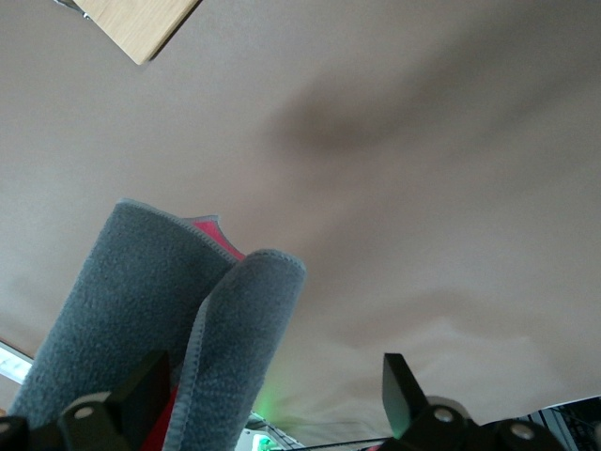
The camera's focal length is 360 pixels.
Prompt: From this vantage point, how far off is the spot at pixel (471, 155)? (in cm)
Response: 41.5 centimetres.

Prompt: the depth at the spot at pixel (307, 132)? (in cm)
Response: 42.1 centimetres.

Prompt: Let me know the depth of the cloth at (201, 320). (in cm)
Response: 15.9 centimetres.

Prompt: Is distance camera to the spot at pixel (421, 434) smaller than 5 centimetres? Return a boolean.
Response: False

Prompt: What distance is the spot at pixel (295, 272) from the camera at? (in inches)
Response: 7.1 inches.

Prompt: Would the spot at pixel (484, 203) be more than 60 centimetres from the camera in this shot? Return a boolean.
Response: False

